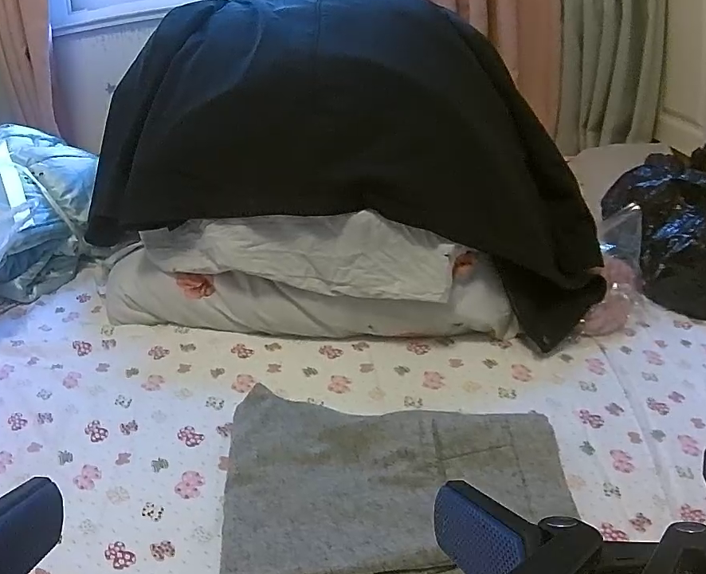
Estimate depth: the spot at pixel (x=460, y=348).
about 73.0 centimetres
Report the depth value at the spot at pixel (x=320, y=2).
about 84.0 centimetres
How far from the spot at pixel (x=320, y=2) is the spot at pixel (x=147, y=513)?
about 75.1 centimetres
Which one's further back, the spot at pixel (x=468, y=305) or the spot at pixel (x=54, y=223)?
the spot at pixel (x=54, y=223)
What's the front-to-back distance from the spot at pixel (x=147, y=513) to the spot at pixel (x=56, y=80), relative to the camera?
about 72.0 centimetres
Does the gap between the lens and the spot at pixel (x=39, y=340) exceed 200 centimetres? True or false?
false
